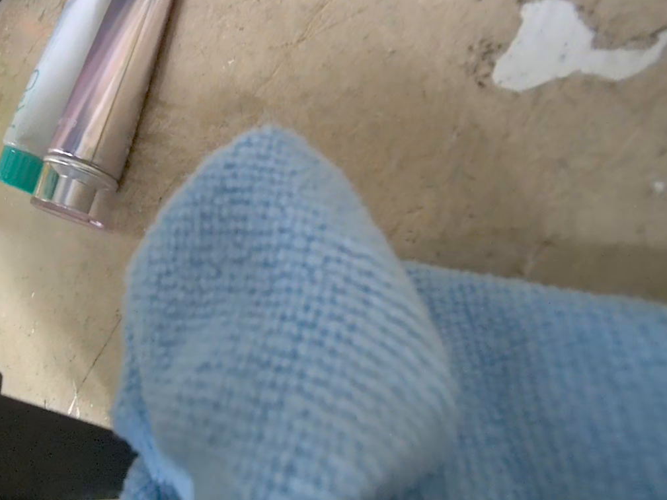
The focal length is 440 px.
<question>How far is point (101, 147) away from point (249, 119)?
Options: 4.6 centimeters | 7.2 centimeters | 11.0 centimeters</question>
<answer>7.2 centimeters</answer>
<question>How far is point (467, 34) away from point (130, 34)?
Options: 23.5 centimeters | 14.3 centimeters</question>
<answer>14.3 centimeters</answer>
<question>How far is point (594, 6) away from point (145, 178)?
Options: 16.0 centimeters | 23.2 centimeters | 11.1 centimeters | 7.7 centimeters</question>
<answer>16.0 centimeters</answer>
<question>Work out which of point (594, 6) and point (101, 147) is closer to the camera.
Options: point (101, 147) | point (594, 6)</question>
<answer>point (594, 6)</answer>
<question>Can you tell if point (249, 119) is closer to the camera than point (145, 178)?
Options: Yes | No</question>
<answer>Yes</answer>
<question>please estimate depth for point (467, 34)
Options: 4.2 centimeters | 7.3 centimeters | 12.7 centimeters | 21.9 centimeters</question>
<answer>12.7 centimeters</answer>
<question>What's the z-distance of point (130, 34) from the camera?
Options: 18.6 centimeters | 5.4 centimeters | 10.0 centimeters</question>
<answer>18.6 centimeters</answer>
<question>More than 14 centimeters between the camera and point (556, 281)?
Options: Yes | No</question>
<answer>No</answer>
